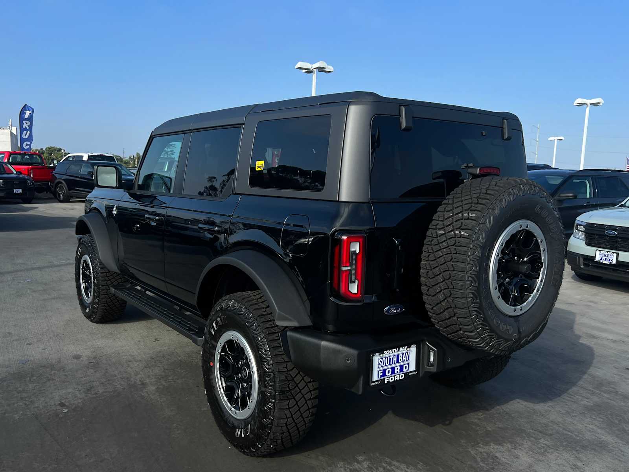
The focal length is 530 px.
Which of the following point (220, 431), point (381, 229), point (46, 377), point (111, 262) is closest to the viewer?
point (381, 229)

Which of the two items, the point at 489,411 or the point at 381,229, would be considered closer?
the point at 381,229

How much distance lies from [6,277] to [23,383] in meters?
4.11

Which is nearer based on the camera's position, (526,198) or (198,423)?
(526,198)

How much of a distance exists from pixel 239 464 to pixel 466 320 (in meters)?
1.45

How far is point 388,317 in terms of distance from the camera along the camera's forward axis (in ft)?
9.03

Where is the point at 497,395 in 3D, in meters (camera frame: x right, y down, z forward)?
(1.35, 1.17, 3.90)

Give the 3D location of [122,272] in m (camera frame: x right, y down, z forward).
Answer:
(-1.77, 0.34, 4.89)

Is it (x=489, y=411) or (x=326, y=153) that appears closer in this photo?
(x=326, y=153)

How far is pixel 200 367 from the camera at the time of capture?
4.23m

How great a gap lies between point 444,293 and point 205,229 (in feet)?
5.42

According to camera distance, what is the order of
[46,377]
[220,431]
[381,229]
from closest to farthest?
[381,229] < [220,431] < [46,377]

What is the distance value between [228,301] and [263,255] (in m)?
0.37

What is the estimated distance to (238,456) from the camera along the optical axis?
2.97m

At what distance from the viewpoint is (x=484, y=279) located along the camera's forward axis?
2.57 m

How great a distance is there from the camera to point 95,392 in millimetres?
3727

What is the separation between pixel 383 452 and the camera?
3.04 metres

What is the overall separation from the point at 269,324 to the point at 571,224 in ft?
29.1

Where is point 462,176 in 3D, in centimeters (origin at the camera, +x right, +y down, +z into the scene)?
(89, -36, 320)

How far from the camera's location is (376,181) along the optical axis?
2.77m

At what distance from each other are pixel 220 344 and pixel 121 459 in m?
0.80

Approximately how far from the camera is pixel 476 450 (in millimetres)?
3076

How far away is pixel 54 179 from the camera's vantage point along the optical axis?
827 inches
